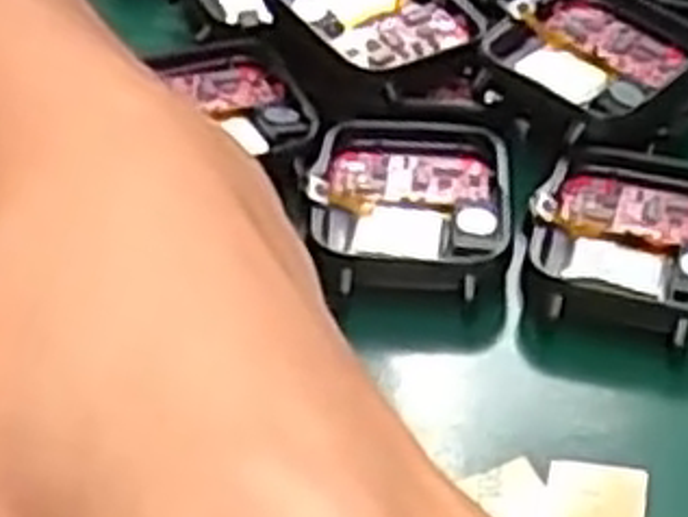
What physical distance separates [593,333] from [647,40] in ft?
0.255

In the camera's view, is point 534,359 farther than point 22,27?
Yes

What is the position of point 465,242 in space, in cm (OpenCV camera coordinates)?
(2.2, -0.3, 24.6)

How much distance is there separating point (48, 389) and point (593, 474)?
100mm

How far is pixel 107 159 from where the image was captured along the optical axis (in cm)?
18.6

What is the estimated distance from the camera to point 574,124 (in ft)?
0.840

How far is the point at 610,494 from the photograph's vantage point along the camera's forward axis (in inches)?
8.25

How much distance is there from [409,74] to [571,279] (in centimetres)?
6.0

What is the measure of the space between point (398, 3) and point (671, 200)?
78 mm

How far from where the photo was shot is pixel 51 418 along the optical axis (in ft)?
0.456

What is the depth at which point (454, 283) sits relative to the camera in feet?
0.775

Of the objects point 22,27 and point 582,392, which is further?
point 582,392

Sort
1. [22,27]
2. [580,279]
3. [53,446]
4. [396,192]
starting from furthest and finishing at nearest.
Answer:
1. [396,192]
2. [580,279]
3. [22,27]
4. [53,446]

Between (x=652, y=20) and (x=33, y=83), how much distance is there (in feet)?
0.471

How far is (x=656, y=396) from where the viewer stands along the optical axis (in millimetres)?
231

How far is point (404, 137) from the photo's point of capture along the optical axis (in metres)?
0.265

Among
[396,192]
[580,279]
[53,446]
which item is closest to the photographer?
[53,446]

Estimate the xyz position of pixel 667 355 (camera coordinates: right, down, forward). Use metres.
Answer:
(0.056, 0.017, 0.229)

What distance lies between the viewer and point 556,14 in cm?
28.1

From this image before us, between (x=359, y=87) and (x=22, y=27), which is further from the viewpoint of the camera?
(x=359, y=87)

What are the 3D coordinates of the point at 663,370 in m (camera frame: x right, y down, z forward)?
(0.055, 0.019, 0.230)

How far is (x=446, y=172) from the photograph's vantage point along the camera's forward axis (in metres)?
0.260

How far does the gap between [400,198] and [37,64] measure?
0.261ft
